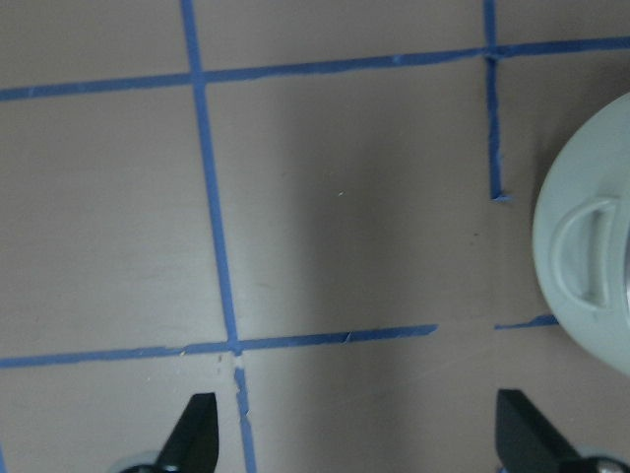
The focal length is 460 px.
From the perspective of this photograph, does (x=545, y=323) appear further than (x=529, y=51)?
Yes

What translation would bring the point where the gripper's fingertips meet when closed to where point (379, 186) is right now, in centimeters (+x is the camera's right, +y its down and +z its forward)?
(4.1, -10.2, 24.2)

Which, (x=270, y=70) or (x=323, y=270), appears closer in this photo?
(x=270, y=70)

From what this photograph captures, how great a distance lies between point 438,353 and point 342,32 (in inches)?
11.74

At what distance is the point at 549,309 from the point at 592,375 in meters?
0.081

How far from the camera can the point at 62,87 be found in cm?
38.5

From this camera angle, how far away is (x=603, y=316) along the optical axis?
1.118 ft

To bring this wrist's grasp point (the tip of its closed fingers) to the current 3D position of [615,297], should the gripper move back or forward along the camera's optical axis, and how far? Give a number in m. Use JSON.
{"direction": "forward", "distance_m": 0.170}

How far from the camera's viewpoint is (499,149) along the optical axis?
1.301 feet

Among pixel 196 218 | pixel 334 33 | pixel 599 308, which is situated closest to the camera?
pixel 599 308

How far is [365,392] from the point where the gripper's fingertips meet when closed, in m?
0.290

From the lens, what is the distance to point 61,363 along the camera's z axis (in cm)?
42.8

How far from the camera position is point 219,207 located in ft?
1.312

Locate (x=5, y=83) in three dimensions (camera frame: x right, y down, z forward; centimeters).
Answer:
(-26.5, -12.9, 38.3)

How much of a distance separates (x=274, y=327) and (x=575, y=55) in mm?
353

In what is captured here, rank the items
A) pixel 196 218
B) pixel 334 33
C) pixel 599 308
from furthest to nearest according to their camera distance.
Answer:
pixel 196 218
pixel 334 33
pixel 599 308

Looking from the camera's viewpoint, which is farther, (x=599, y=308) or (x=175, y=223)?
(x=175, y=223)

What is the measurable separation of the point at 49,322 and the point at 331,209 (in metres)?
0.281

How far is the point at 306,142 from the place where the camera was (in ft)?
1.301

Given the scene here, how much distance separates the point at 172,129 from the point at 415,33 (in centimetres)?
22.2

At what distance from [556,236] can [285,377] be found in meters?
0.265

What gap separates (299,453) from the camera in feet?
1.457

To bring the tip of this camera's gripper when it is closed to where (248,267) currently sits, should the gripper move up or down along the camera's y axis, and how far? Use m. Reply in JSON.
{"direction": "up", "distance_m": 0.030}

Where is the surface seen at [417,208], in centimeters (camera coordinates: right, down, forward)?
(8.8, -2.4, 40.6)

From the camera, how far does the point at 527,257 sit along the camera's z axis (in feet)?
1.354

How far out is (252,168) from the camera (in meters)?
0.400

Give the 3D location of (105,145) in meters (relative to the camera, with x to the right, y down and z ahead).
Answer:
(-0.186, -0.079, 0.397)
